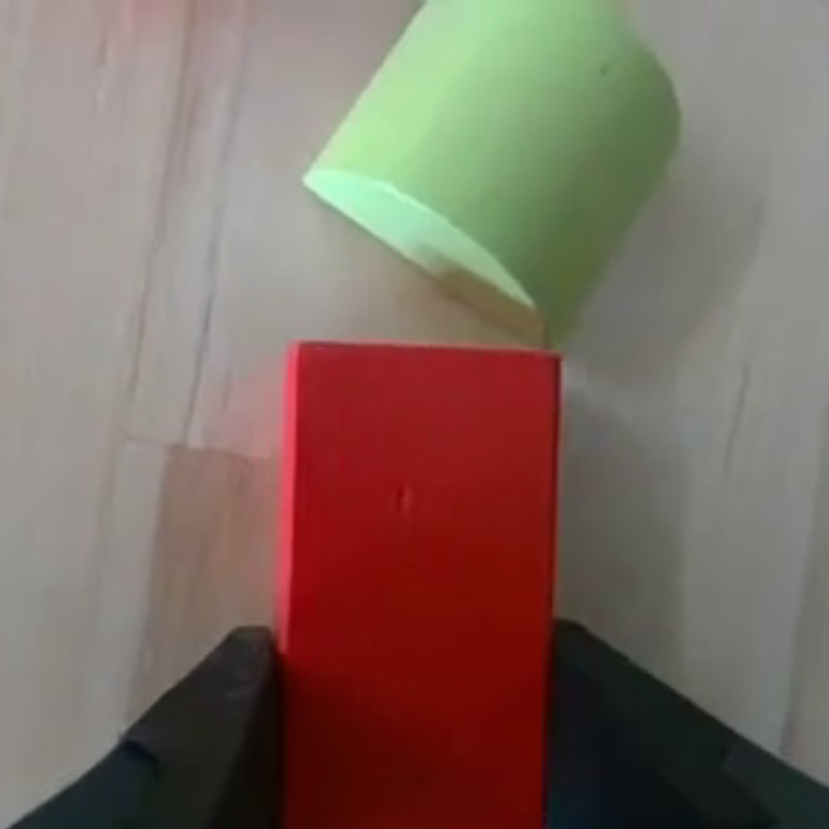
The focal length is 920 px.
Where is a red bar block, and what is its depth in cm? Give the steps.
Location: (415, 610)
Opposite edges: (277, 621), (551, 629)
Span in pixels = √((551 − 277)² + (629 − 621)²) = 274 px
Physical span ≈ 2.8 cm
Depth = focal length × physical span ÷ span in pixels = 920 × 2.8 ÷ 274 = 9.4 cm
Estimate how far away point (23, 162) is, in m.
0.106
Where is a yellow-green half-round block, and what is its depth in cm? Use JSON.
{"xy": [497, 156], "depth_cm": 9.6}
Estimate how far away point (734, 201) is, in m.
0.112
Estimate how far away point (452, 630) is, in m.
0.092
